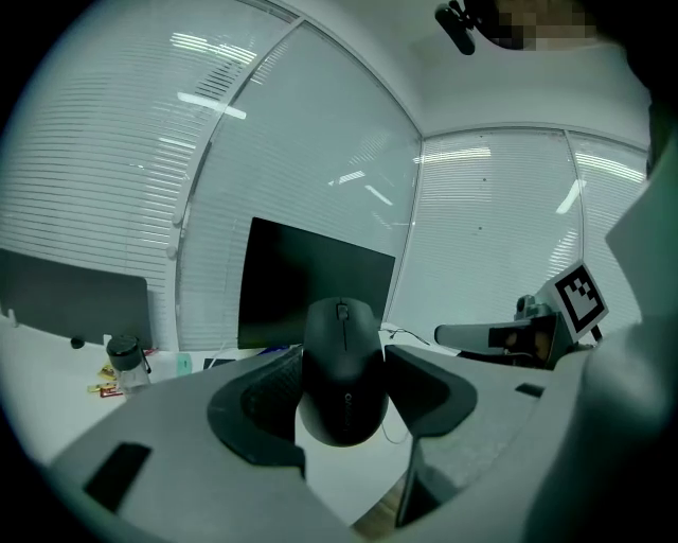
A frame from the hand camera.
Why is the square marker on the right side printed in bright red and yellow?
The square marker is actually black and white, not red and yellow.
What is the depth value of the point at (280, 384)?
approx. 0.074 meters
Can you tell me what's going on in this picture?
A fisheye view shows a gripper holding a black computer mouse above a white desk with monitors, in a room with glass walls and blinds.
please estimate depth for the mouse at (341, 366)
approx. 0.093 meters
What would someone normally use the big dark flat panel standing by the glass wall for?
Displaying a computer's screen
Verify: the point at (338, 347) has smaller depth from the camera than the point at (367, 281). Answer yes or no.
yes
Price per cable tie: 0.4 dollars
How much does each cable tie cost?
Each cable tie costs 0.4 dollars.
